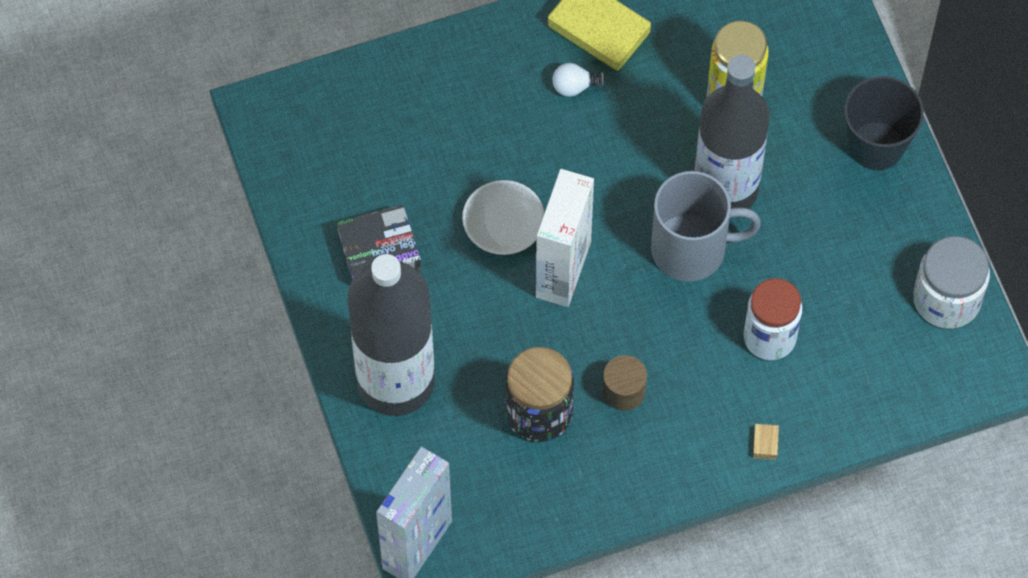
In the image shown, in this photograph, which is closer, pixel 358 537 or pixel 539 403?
pixel 539 403

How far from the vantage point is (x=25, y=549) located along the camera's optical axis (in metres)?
4.483

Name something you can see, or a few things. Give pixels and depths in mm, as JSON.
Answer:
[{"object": "jar", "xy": [952, 282], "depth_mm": 3793}, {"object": "block", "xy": [766, 441], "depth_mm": 3803}]

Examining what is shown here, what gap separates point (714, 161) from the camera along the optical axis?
150.13 inches

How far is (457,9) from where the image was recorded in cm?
480.9

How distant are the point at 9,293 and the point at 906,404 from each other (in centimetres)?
138.6

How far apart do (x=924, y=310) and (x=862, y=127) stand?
0.250 m

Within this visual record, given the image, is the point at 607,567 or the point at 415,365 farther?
the point at 607,567

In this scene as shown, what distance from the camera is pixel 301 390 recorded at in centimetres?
457.4

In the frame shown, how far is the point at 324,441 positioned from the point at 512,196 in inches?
28.73

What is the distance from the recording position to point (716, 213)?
12.758 feet

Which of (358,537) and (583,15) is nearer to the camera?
(583,15)

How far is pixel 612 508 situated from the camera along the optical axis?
12.426 ft

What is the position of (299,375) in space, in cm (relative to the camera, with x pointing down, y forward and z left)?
(11.7, 458.3, 28.9)

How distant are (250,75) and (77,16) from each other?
264 millimetres

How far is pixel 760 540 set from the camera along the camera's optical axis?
176.65 inches

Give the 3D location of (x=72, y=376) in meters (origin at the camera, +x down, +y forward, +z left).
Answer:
(0.118, 4.583, 0.594)

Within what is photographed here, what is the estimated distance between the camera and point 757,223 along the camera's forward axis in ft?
12.625
